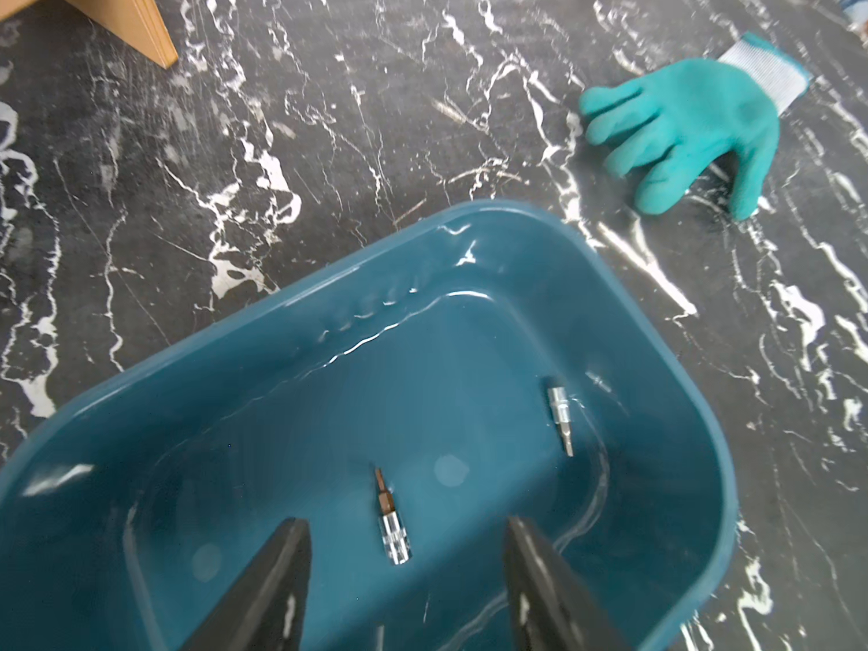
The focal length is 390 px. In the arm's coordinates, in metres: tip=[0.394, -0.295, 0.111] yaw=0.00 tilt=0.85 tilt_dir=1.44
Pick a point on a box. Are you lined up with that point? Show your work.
Box: pixel (500, 261)
Going straight down, the gripper lands at: (381, 510)
Gap right in the picture ~ 0.057 m
Gap up in the picture ~ 0.112 m
Picture right, in the arm's axes = (cos(yaw), sin(yaw)) = (cos(0.00), sin(0.00)) = (1.000, 0.000)
Picture up, in the arm's axes = (-sin(yaw), cos(yaw)) = (0.000, 1.000)
Move = gap right * picture right + gap up * picture up = 0.057 * (1.000, 0.000) + 0.112 * (0.000, 1.000) = (0.057, 0.112) m
Target = tip + move = (0.394, -0.295) + (0.057, 0.112) = (0.451, -0.183) m
Distance to move = sqrt(0.057**2 + 0.112**2) = 0.126 m
Lined up (within 0.02 m)? 0.126 >= 0.02, so no
